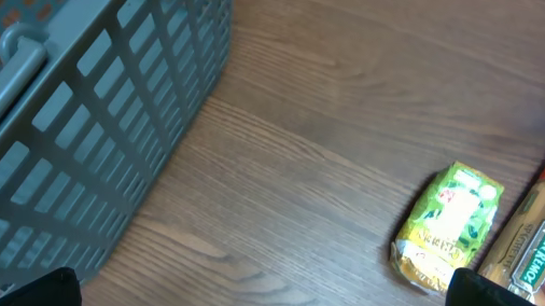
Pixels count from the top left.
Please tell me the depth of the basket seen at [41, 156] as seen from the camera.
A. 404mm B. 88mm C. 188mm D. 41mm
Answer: C.
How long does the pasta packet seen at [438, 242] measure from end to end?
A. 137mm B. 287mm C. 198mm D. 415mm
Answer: A.
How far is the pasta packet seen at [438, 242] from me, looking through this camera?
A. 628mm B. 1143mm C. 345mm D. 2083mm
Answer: C.
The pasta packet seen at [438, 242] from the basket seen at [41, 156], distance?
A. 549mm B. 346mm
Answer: B.
